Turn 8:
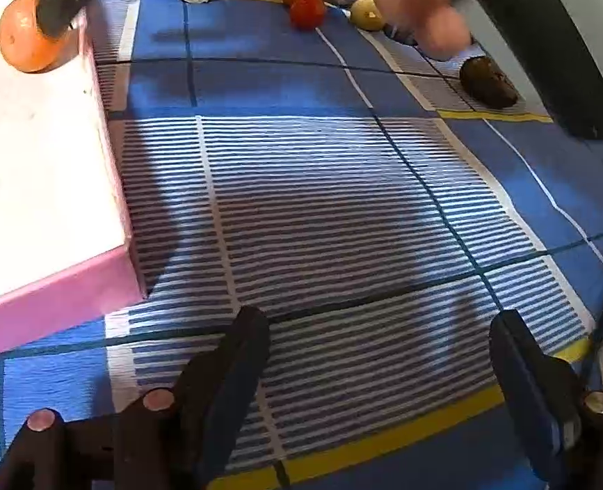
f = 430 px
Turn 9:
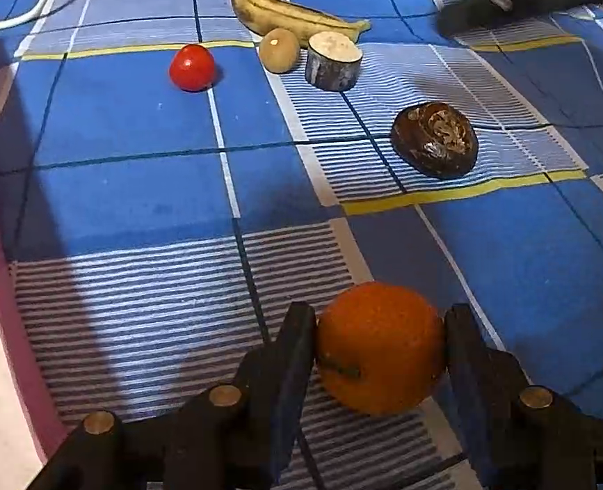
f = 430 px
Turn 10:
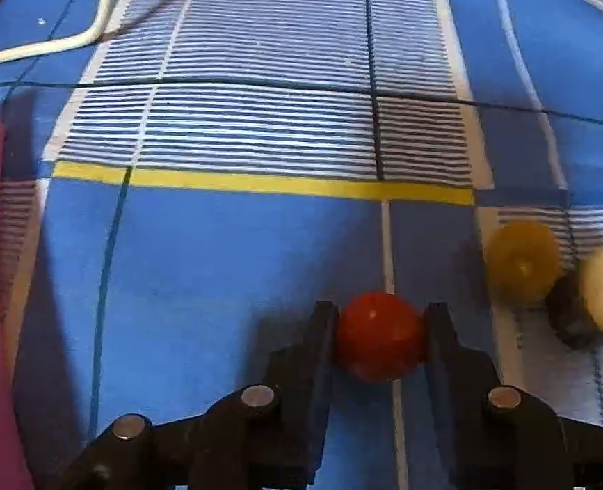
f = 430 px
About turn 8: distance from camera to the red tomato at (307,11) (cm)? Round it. 26 cm
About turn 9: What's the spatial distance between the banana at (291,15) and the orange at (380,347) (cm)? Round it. 21 cm
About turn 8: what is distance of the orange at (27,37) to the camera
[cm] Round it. 16 cm
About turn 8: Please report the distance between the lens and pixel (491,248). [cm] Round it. 17 cm
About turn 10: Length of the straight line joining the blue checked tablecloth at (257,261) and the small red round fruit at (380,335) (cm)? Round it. 5 cm
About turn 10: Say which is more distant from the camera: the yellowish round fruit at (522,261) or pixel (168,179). Pixel (168,179)
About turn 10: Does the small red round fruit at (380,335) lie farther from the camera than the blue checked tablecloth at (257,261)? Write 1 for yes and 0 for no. 0
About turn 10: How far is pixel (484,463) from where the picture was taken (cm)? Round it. 6 cm
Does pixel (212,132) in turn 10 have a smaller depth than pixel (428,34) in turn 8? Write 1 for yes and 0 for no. 0
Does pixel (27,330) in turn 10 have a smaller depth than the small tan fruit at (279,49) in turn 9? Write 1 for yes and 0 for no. 1
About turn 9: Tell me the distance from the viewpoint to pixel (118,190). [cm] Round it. 17 cm
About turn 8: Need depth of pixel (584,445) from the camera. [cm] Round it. 6 cm
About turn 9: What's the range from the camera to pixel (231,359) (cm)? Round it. 13 cm
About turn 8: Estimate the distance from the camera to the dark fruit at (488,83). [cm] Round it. 25 cm
